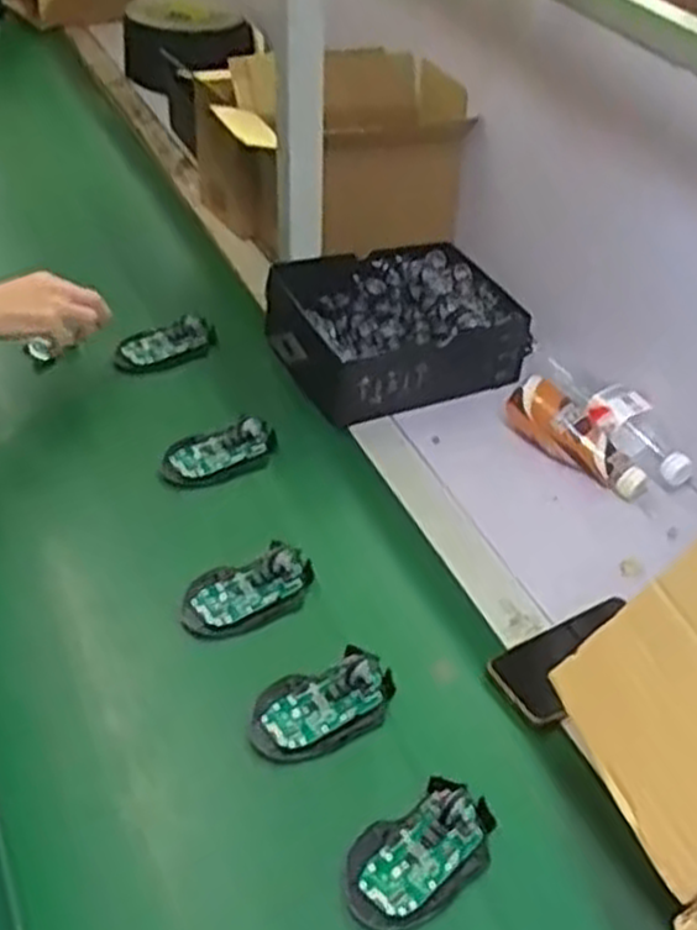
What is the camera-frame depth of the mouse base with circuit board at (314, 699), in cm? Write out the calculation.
Edge pixels: (249, 741), (391, 673)
Actual size parallel to the image plane ≈ 12.1 cm
Size in the image = √((391 − 249)² + (741 − 673)²) = 157 px
Focal length ≈ 980 px
Distance from the camera = focal length × actual size ÷ size in the image = 980 × 12.1 ÷ 157 = 75.5 cm
